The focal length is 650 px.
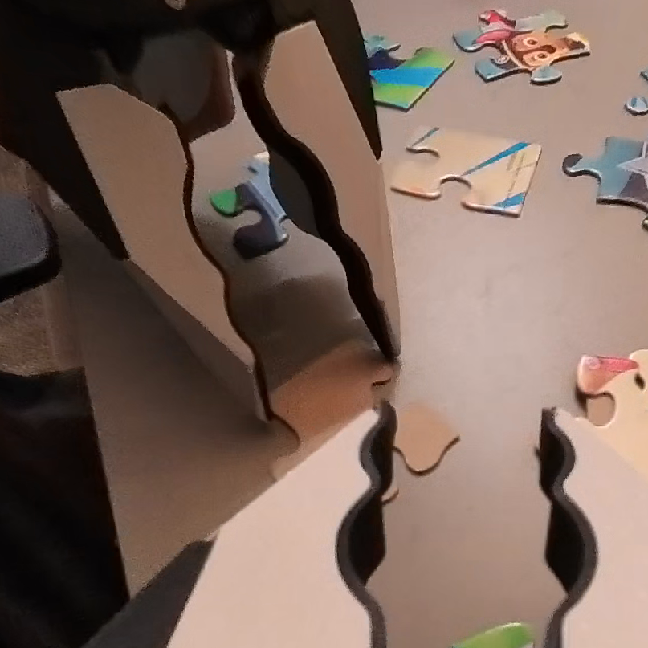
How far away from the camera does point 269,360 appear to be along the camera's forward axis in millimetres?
253

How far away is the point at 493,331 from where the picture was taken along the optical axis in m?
0.24

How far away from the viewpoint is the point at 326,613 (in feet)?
0.25

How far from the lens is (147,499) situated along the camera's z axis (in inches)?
8.78

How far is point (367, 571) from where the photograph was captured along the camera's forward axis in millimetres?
102

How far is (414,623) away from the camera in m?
0.18

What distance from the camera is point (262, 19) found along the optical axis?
0.22 meters
